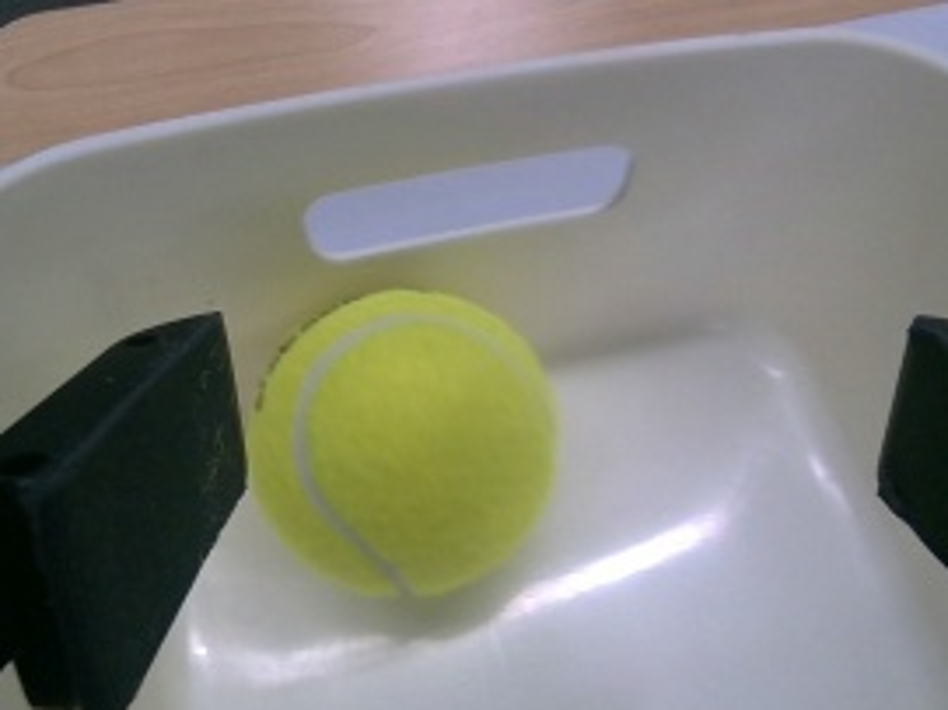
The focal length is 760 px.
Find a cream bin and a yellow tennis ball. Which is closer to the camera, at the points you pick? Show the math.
Cream bin: pixel (753, 211), depth ≈ 18.3 cm
Yellow tennis ball: pixel (407, 442), depth ≈ 14.1 cm
Comparison: 14.1 < 18.3
Answer: yellow tennis ball
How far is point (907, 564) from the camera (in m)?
0.19
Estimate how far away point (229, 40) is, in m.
0.30
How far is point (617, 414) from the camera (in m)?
0.21
